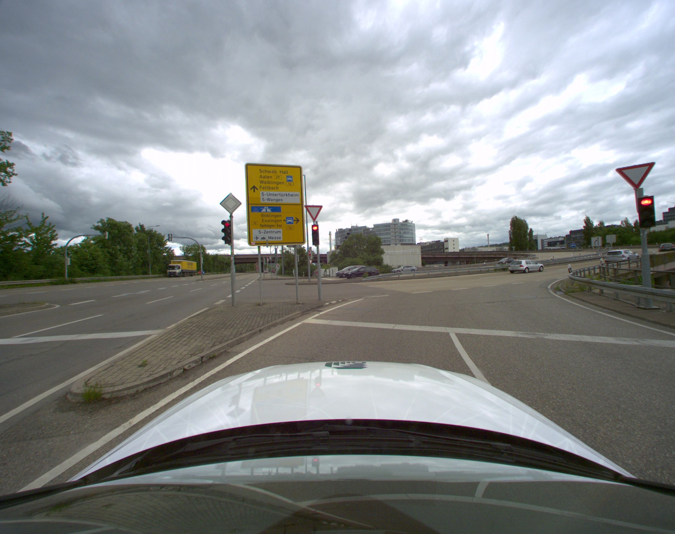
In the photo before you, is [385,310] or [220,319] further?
[385,310]

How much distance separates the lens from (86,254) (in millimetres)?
35985

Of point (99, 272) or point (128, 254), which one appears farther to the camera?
point (128, 254)

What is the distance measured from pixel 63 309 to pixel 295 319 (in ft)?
34.2

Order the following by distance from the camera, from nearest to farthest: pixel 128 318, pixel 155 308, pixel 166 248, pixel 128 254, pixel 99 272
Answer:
pixel 128 318 → pixel 155 308 → pixel 99 272 → pixel 128 254 → pixel 166 248

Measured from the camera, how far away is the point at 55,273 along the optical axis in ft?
100

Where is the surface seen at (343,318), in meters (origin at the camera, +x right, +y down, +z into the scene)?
(0.03, 1.53, 7.39)

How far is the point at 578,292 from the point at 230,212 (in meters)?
15.5

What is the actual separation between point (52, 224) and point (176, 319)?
38.3 metres

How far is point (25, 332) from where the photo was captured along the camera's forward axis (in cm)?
640

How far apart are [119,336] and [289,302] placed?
581cm

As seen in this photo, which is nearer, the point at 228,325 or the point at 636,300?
the point at 228,325

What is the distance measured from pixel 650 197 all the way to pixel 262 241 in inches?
487

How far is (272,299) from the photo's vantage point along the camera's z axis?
42.6ft

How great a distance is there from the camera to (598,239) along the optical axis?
43.7 m

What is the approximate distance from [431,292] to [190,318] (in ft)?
37.0

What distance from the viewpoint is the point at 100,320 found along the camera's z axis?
313 inches

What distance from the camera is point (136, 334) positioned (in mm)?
6016

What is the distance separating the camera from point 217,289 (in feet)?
65.0

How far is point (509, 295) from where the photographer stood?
1196 cm

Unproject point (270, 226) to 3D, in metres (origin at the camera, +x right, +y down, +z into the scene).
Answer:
(-2.87, -1.55, 10.15)

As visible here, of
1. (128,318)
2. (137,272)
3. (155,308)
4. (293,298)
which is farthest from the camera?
(137,272)

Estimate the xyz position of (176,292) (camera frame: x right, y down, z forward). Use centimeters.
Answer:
(-1109, 180, 1691)
